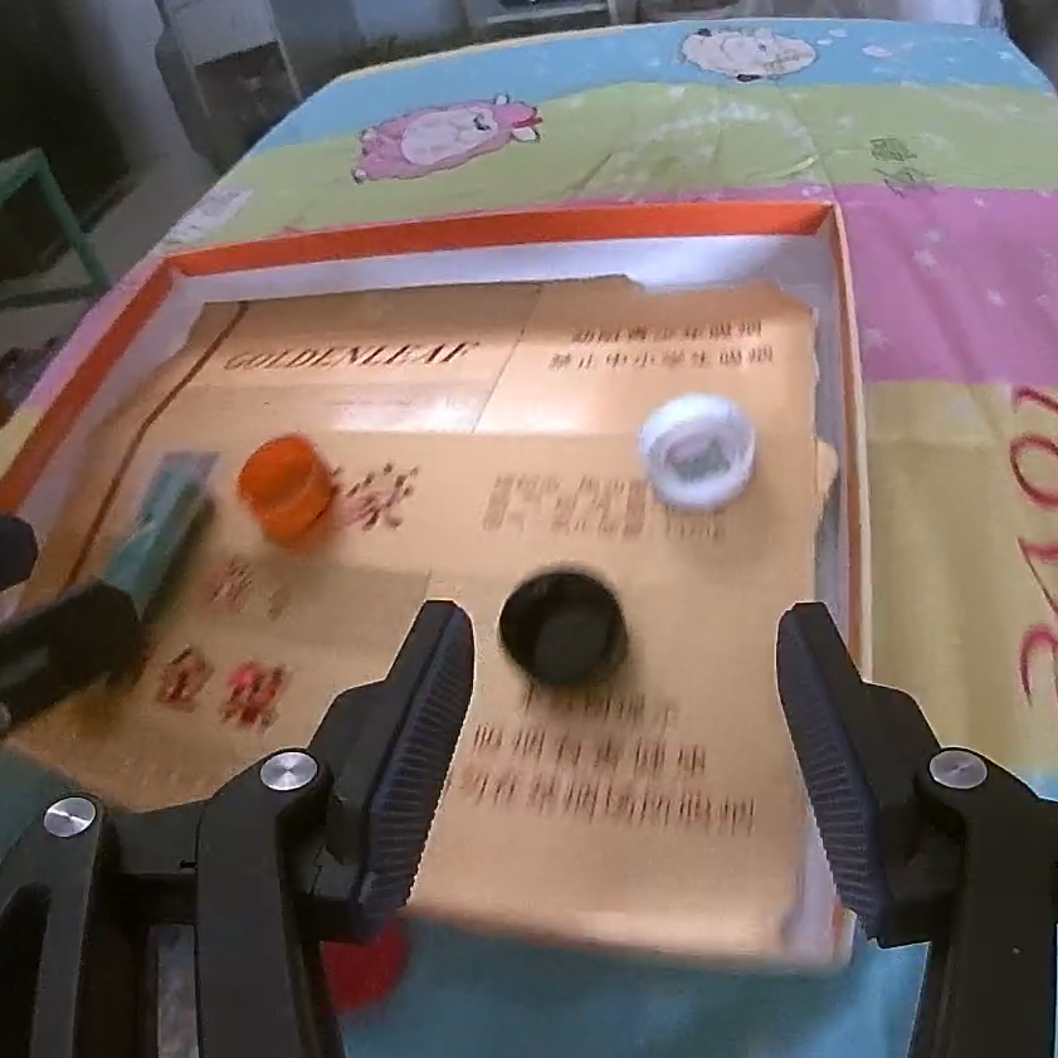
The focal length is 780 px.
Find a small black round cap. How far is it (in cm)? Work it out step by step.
Location: (565, 622)
Opposite edges: (500, 642), (622, 614)
Apparent size = sqrt((622 - 500)^2 + (642 - 614)^2) = 125 px
Real size ≈ 3.0 cm
Distance = focal length * real size / apparent size = 780 * 3.0 / 125 = 18.7 cm
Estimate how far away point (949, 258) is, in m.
0.282
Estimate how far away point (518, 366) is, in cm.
25.7
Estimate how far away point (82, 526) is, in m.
0.239
